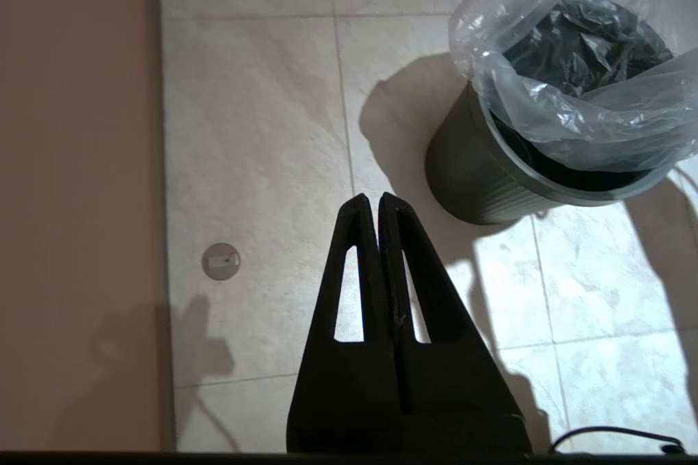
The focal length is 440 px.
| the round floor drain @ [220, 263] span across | 2 in. |
